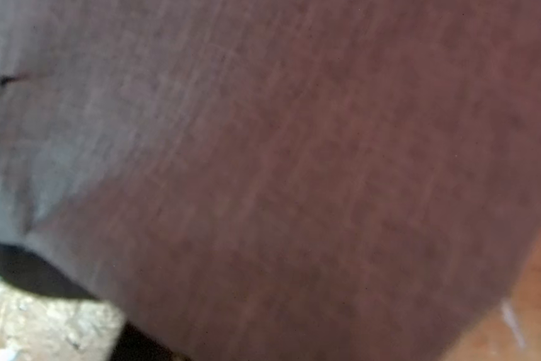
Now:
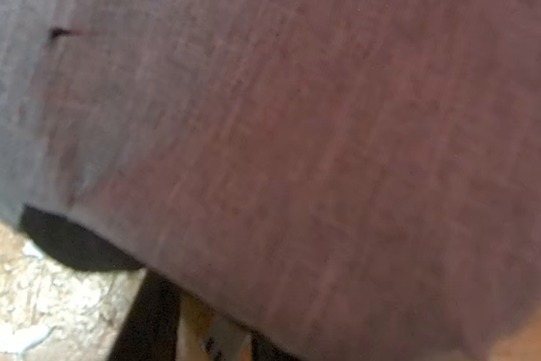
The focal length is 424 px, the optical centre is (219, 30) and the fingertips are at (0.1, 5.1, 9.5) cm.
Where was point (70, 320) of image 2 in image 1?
[37, 343]
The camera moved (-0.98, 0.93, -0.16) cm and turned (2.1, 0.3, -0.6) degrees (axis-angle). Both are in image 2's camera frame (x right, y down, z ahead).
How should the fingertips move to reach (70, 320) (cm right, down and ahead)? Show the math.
In image 1: (37, 343)
Lens distortion: small
With the camera's turn undone = (37, 343) rotated by (-2.1, -0.3, 0.6) degrees = (26, 366)
Disparity in y = 366 - 320 = 46 px
Pixels from centre = 366 - 30 = 336 px
Depth = (focal length * move down - pixels from centre * move ahead) / disparity = (424 * 0.93 - 336 * (-0.16)) / 46 = (394.32 - (-53.76)) / 46 = 448.08 / 46 = 9.7 cm
Right of the camera ~ -3.4 cm
Down from the camera ~ 6.2 cm
From the fingertips = (right, down, depth) - fingertips = (-3.4, 6.2, 9.7) - (0.1, 5.1, 9.5) = (-3.5, 1.1, 0.2) cm
Between the fingers? maybe
